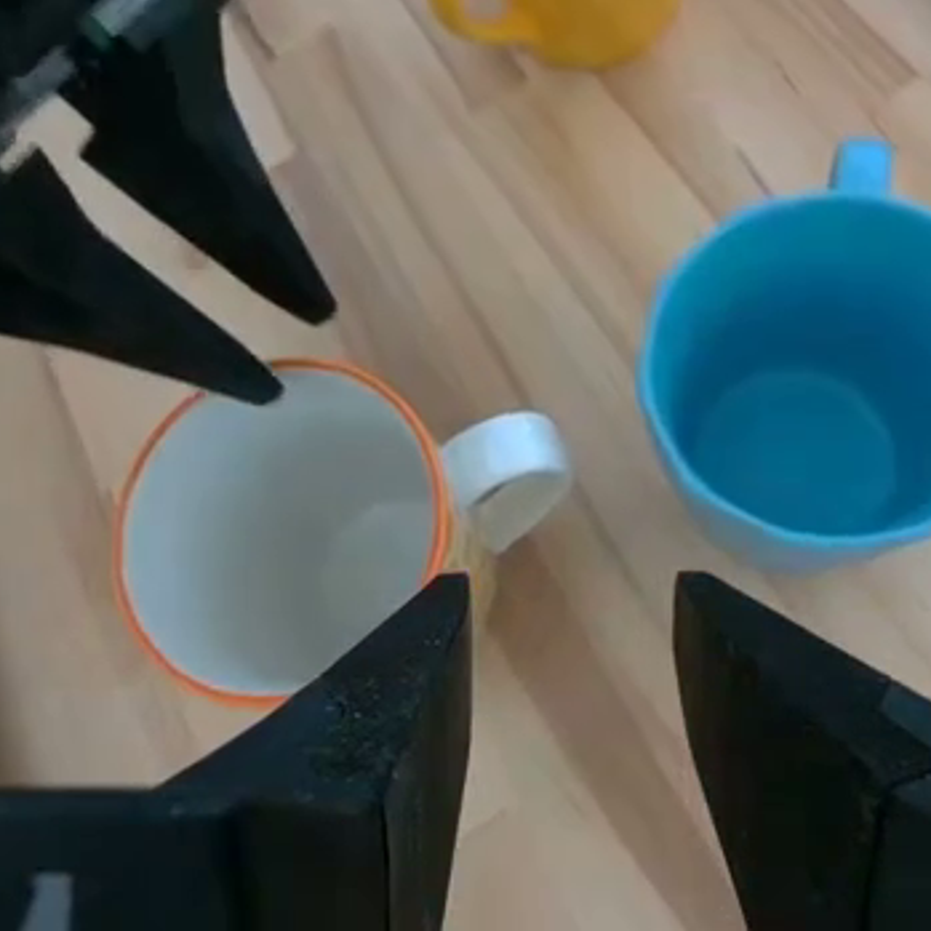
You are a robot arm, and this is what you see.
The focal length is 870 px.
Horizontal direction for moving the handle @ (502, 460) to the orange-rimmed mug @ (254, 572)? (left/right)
left
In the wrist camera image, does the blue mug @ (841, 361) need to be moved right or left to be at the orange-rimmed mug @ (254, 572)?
left
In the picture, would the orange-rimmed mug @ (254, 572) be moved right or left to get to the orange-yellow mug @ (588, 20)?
right
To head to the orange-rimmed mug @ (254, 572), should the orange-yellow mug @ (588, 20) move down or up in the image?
down
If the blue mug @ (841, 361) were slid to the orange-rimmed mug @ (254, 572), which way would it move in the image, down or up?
down
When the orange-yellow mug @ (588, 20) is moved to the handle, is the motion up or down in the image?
down
